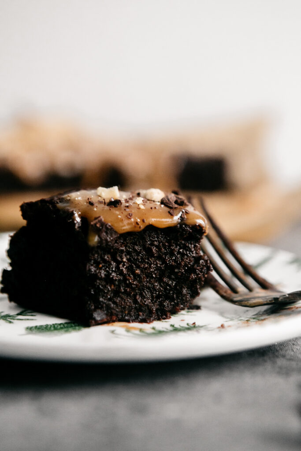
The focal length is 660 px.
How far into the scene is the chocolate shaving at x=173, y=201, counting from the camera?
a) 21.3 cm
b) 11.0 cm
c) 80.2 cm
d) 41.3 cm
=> a
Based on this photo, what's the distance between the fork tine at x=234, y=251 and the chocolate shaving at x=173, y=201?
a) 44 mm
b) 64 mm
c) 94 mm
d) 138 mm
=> a
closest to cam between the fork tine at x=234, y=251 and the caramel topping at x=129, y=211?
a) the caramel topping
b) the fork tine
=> a
